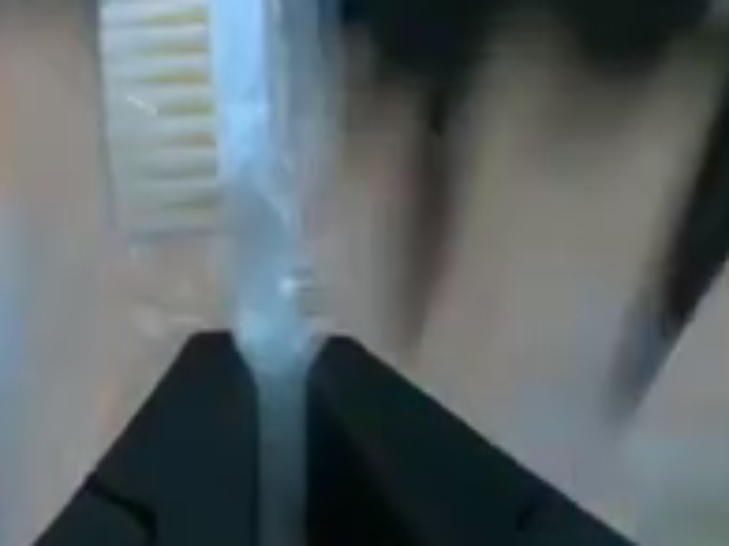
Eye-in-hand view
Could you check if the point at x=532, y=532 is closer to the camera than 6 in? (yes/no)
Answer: Yes.
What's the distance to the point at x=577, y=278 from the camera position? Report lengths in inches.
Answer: 17.3 in.
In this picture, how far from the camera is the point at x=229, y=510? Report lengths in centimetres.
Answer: 7.3 cm.
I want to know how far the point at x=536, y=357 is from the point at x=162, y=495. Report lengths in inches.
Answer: 13.3 in.
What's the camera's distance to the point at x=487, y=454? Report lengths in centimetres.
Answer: 8.5 cm.
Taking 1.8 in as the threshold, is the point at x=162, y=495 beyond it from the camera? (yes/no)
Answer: Yes.
